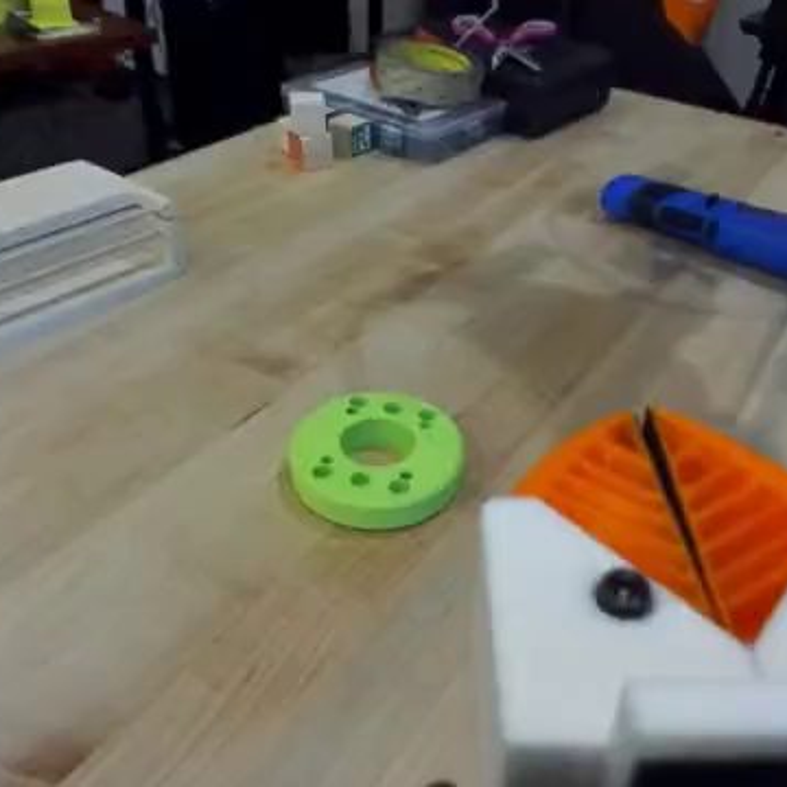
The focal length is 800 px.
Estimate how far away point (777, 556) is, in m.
0.129
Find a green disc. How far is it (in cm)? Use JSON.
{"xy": [377, 455], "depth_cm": 41.6}
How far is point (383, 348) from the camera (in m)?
0.501
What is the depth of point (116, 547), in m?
0.362
